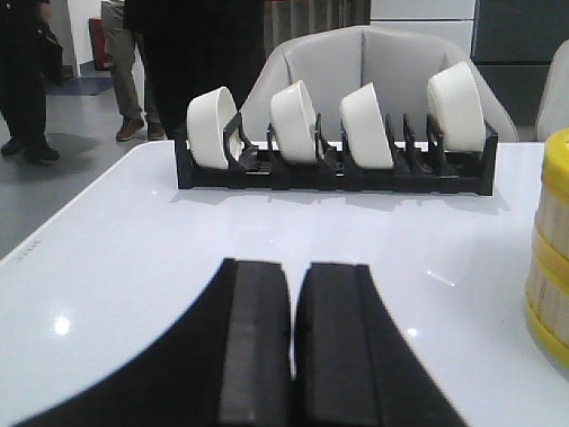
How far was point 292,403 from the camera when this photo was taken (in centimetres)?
8.0

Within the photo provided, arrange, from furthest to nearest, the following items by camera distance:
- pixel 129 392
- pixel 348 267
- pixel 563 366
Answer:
pixel 563 366 → pixel 348 267 → pixel 129 392

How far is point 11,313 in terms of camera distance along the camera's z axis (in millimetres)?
477

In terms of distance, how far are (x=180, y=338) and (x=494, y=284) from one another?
464 mm

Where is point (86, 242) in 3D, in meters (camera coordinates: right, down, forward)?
(-0.210, 0.030, 0.595)

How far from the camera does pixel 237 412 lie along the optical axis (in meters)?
0.075

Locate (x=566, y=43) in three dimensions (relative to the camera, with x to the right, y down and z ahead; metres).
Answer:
(0.534, -0.322, 1.027)

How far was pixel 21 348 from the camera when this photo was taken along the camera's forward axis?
0.434 m

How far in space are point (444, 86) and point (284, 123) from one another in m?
0.204

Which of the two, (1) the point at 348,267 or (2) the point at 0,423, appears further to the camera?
(2) the point at 0,423

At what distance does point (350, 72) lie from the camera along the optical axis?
102.8cm

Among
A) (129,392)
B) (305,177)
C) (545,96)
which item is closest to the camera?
(129,392)

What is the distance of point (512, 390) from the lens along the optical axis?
38.0 centimetres

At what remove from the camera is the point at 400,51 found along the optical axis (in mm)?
1001

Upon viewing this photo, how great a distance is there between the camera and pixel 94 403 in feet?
0.234

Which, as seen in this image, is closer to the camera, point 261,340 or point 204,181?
point 261,340

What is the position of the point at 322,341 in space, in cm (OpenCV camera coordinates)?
(0.6, 2.0, 9.0)

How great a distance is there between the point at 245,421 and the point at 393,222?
0.566 m

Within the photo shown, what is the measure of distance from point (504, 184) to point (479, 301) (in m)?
0.299

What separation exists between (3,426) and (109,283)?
0.557ft

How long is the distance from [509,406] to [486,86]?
0.697m

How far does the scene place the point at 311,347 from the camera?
0.292 feet
